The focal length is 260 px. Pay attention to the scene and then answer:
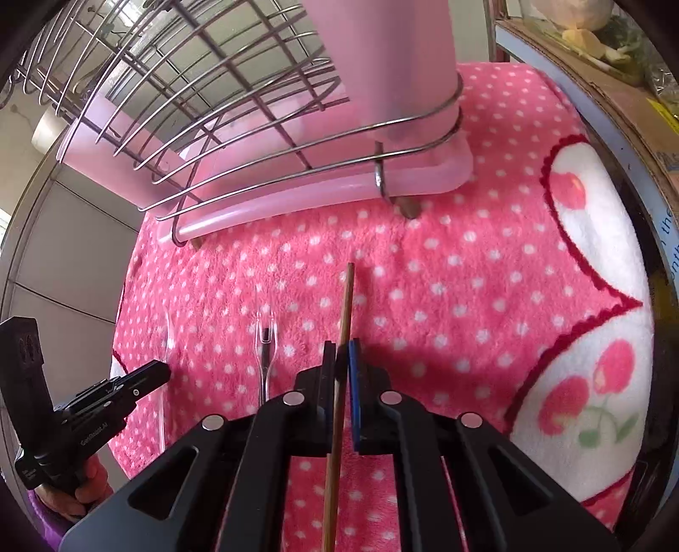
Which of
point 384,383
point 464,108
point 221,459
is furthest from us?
point 464,108

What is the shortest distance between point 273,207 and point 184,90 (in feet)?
0.292

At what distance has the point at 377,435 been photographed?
0.222ft

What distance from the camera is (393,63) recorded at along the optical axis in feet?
0.239

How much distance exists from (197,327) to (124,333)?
154 mm

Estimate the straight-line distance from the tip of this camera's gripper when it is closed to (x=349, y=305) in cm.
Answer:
2.5

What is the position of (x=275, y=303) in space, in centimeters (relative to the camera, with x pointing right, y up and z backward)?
(-4.2, -1.5, -16.4)

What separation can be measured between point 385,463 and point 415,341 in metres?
0.068

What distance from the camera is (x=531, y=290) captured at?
0.110m

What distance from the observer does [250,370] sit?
0.156 meters

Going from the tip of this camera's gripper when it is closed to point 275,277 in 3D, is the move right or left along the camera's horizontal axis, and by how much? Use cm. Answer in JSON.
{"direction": "left", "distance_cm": 4.5}

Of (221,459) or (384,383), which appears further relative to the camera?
(384,383)

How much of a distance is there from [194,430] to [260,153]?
0.597 feet

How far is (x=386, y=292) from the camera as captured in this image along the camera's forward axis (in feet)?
0.462

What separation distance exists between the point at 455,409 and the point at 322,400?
7.2 cm

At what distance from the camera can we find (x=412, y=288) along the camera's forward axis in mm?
136

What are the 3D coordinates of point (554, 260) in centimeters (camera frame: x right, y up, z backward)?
(11.7, 1.1, -10.9)

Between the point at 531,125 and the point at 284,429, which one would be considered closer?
the point at 284,429

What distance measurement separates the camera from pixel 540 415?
89 millimetres

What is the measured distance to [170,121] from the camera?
71.1 centimetres

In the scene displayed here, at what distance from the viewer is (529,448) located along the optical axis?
8.5cm

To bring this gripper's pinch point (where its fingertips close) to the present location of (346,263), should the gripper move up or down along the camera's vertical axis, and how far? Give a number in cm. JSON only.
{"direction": "up", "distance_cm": 4.7}

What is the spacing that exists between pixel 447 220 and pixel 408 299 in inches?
2.09

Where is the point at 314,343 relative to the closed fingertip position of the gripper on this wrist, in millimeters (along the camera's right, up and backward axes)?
(-16, 1, -16)

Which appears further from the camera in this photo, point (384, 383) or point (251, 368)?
point (251, 368)

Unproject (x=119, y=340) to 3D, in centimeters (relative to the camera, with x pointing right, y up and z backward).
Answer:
(-27.0, -7.3, -22.7)

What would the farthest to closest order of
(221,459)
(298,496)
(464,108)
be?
1. (464,108)
2. (298,496)
3. (221,459)
